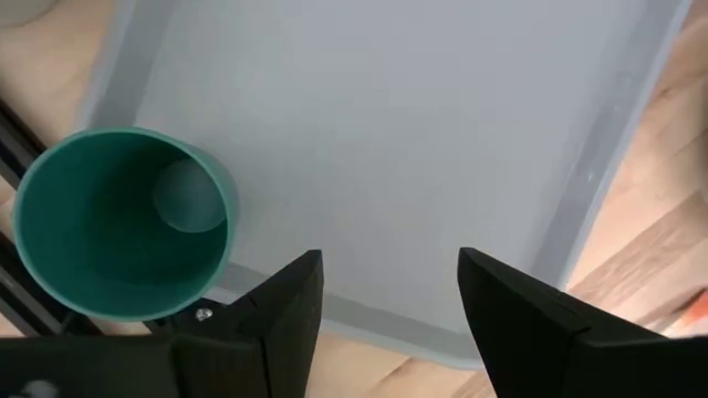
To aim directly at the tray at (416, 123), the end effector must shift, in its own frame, up.
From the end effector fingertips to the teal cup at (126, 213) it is 0.166 m.
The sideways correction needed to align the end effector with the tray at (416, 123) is 0.033 m right.
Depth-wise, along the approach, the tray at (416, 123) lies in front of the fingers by 0.172 m.
